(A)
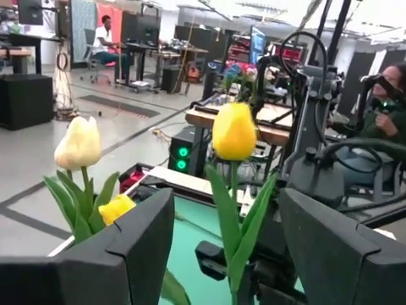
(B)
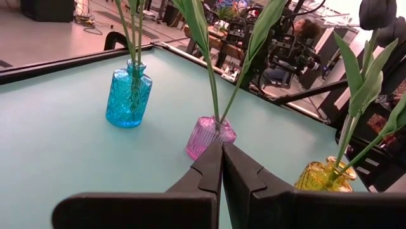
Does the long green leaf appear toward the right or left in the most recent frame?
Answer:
right
